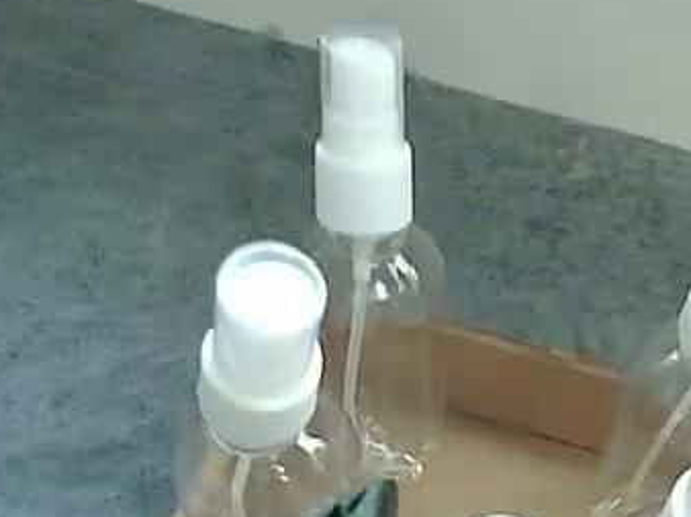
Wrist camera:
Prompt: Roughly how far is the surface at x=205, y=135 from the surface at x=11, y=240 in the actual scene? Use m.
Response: Somewhere around 0.087 metres.

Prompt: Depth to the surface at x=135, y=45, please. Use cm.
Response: I'd say 45.0 centimetres.

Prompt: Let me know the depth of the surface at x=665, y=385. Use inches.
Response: About 8.3 inches.

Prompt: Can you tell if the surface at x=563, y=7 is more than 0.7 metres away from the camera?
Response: No.

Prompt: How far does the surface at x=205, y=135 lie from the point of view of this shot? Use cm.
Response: I'd estimate 40.7 centimetres.

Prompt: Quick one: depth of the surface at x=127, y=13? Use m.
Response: Approximately 0.468 metres.

